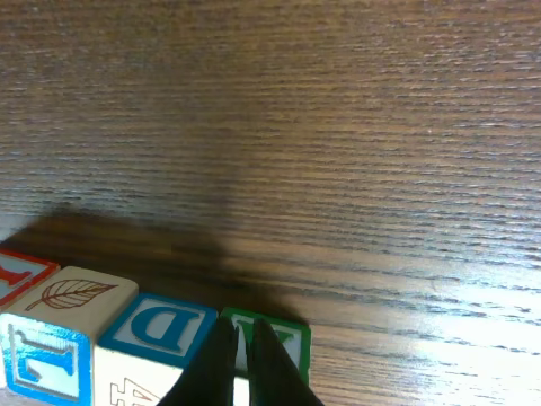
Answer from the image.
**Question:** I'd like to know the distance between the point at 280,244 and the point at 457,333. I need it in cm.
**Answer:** 6.0

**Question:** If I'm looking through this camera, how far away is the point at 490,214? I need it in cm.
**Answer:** 10.5

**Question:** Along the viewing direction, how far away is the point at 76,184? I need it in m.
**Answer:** 0.119

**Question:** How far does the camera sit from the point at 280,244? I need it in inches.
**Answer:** 4.5

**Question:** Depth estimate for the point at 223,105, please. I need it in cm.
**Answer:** 10.5

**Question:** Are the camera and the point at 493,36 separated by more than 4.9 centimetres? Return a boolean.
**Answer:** True

